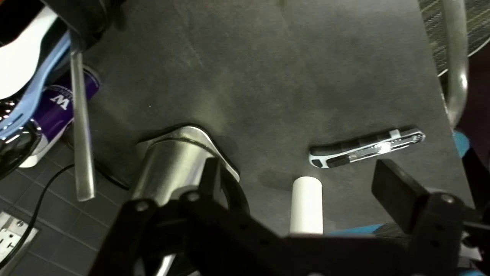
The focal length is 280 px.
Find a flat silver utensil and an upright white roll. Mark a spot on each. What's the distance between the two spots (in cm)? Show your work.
Flat silver utensil: pixel (82, 130), depth: about 20.4 cm
Upright white roll: pixel (307, 207), depth: about 47.6 cm
Offset across the image: about 25.5 cm
Depth offset = 47.6 - 20.4 = 27.2 cm
Straight-line distance = sqrt(offset across the image^2 + depth offset^2) = sqrt(25.5^2 + 27.2^2) = 37.3 cm
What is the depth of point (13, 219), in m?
0.451
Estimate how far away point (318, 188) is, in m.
0.507
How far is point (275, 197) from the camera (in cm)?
57.2
